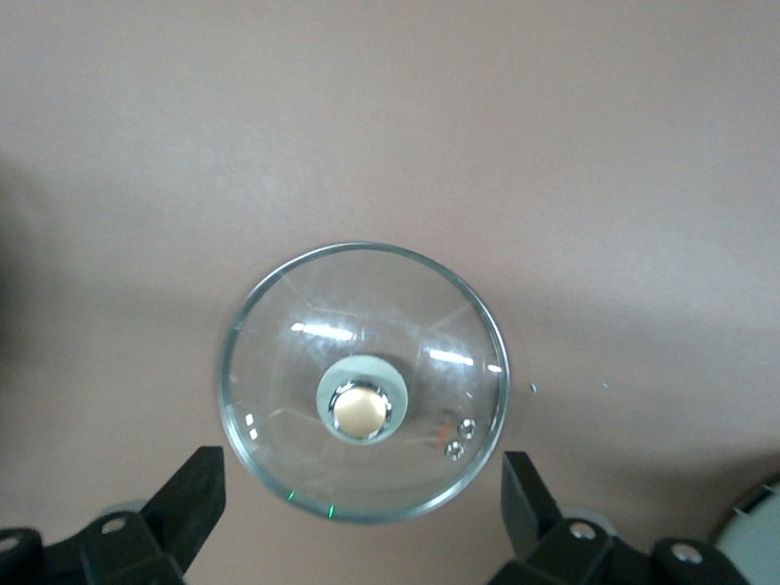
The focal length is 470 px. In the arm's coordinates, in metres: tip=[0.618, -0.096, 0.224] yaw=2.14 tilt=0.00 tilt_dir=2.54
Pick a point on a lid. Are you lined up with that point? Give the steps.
Lid: at (366, 330)
Going straight down, the gripper lands at: (381, 348)
Gap right in the picture ≈ -0.012 m
Gap up in the picture ≈ 0.016 m
Picture right, in the arm's axes = (cos(yaw), sin(yaw)) = (cos(2.14), sin(2.14)) = (-0.539, 0.842)
Picture up, in the arm's axes = (-sin(yaw), cos(yaw)) = (-0.842, -0.539)
Move = gap right · picture right + gap up · picture up = -0.012 · (-0.539, 0.842) + 0.016 · (-0.842, -0.539) = (-0.007, -0.019) m
New position = tip + move = (0.618, -0.096) + (-0.007, -0.019) = (0.611, -0.115) m
Length of the move = √((-0.007)² + (-0.019)²) = 0.02025 m
Lined up (within 0.02 m)? 0.02025 ≥ 0.02, so no
